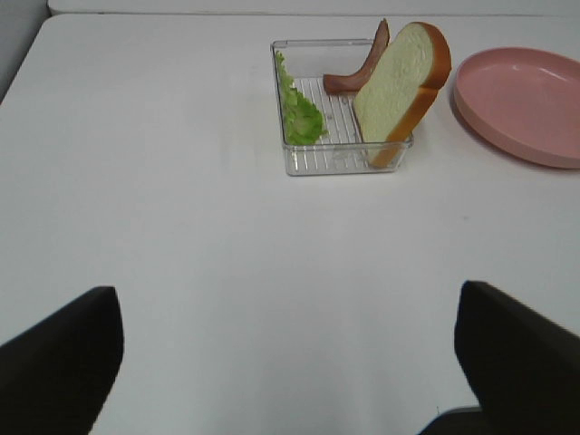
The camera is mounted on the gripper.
- Where in the image can you see the lettuce?
- [298, 109]
